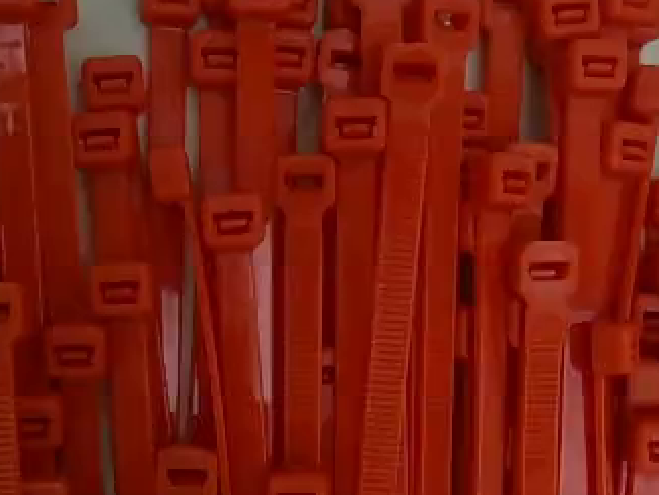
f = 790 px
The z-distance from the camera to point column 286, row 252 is 12 centimetres.
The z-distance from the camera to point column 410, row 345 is 13 centimetres.
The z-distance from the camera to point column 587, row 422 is 13 centimetres.
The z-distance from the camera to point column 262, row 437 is 12 centimetres.
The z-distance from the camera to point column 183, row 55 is 13 centimetres.
